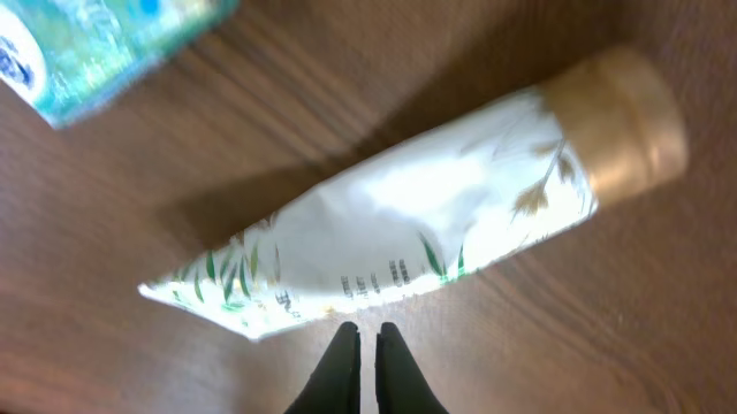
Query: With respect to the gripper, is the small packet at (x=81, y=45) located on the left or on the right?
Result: left
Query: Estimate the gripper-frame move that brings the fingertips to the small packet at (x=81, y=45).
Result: Left 0.085 m, up 0.069 m and forward 0.048 m.
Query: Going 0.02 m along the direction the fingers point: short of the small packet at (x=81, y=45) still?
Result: Yes.
